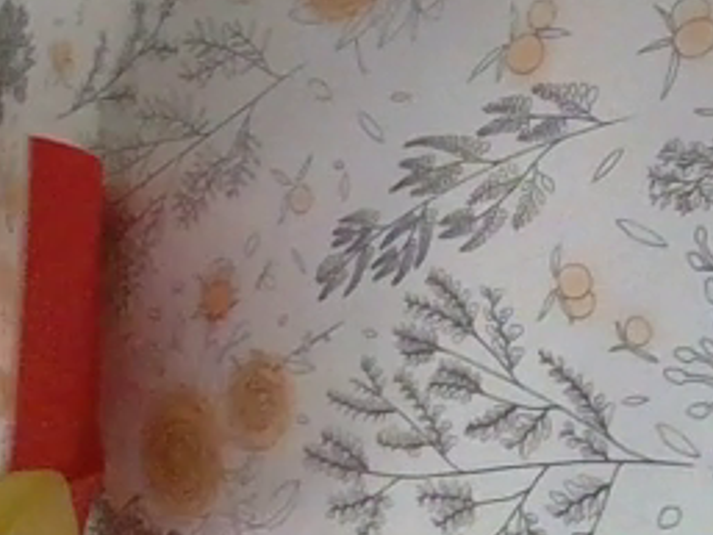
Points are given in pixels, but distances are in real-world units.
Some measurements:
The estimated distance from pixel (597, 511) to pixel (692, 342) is 0.05m.
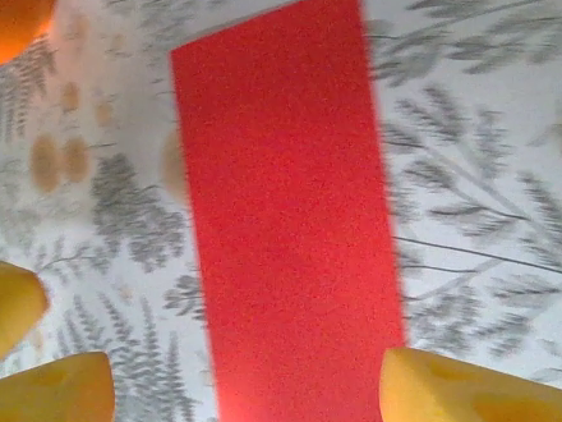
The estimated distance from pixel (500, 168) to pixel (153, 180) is 0.17m.
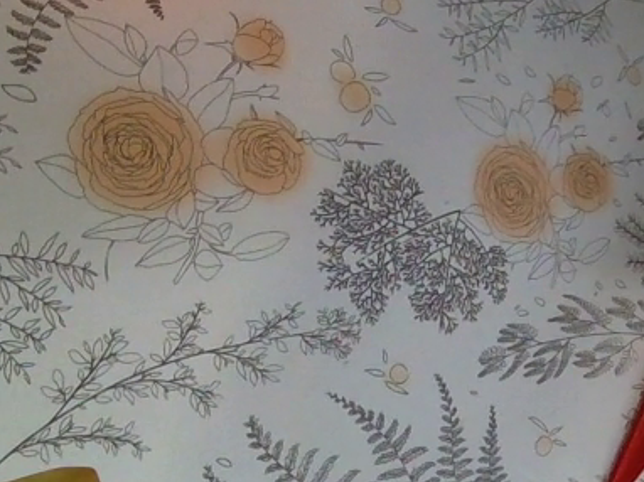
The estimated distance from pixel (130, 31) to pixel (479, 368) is 0.17m.
